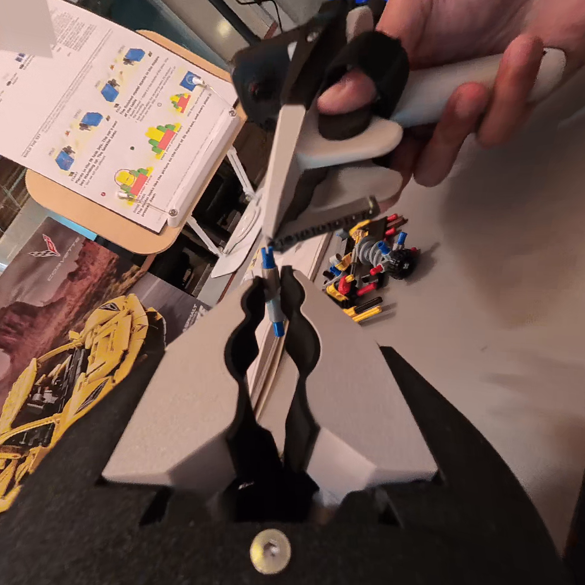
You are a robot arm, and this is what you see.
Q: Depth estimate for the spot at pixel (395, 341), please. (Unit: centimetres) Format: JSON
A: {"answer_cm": 21.4}
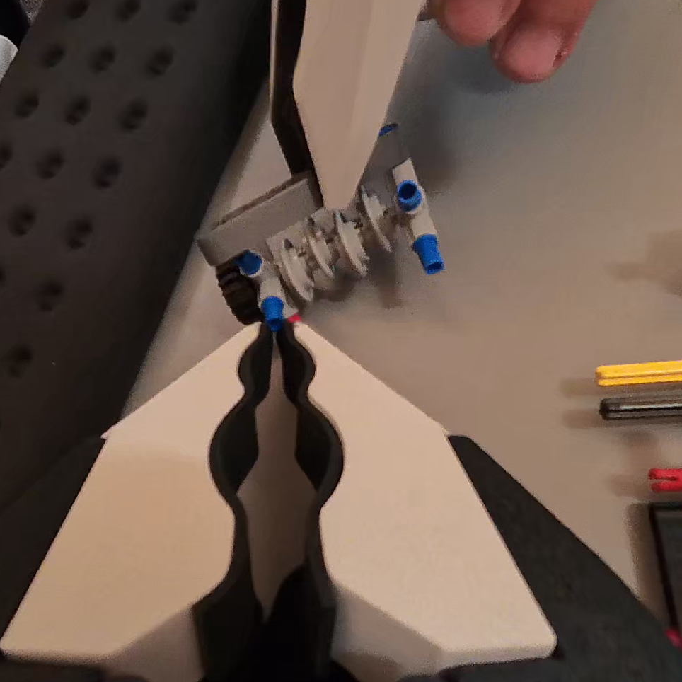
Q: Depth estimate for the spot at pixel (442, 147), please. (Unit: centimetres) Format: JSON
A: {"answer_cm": 18.1}
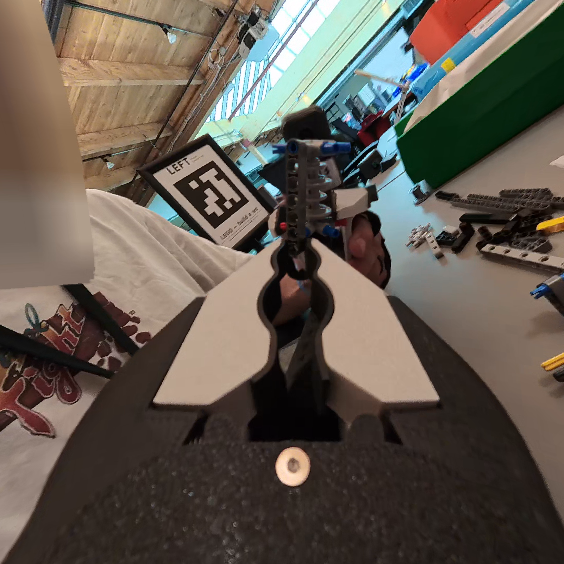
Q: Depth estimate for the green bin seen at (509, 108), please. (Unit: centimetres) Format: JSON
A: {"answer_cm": 35.1}
